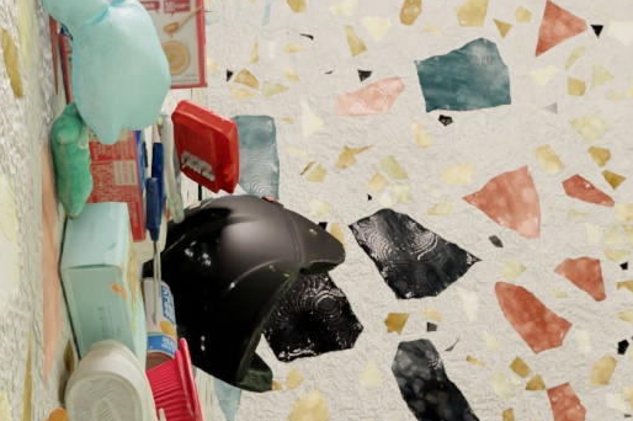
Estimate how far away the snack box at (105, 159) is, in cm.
98.3
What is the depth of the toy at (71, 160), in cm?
88.4
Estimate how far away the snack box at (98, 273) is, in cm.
95.8
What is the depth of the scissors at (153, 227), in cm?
103.5
